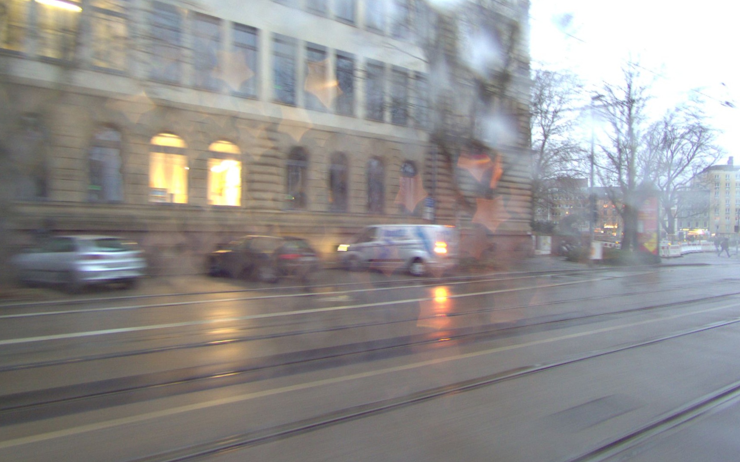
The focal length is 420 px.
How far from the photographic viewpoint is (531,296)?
10146 mm

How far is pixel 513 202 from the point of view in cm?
2768

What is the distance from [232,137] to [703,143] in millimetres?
25802

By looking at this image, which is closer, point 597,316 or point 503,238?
point 597,316

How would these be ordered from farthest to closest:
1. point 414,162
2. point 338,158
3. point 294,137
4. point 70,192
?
point 414,162
point 338,158
point 294,137
point 70,192

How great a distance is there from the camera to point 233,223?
18090 mm

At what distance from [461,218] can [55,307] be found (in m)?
20.7

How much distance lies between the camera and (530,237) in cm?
3286

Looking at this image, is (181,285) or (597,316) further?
(181,285)

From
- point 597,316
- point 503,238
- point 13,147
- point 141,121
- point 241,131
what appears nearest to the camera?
point 597,316

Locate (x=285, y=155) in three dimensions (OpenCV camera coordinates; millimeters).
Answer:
(-3971, -3400, 19884)

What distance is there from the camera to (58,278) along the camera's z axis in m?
10.7

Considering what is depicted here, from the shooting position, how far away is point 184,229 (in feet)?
56.3

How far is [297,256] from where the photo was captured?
43.6 ft

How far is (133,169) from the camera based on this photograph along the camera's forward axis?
16.3 metres

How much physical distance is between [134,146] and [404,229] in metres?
10.9

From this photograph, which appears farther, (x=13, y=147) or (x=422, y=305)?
(x=422, y=305)

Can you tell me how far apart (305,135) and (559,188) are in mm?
23132

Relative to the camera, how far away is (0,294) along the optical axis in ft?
30.8

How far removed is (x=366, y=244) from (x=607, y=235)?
33.8 metres

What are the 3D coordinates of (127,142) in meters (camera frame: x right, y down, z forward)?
(-9.35, -3.27, 16.19)

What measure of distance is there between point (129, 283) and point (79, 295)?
1629 millimetres

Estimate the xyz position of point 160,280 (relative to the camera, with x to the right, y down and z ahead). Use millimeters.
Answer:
(-6033, 1384, 12086)
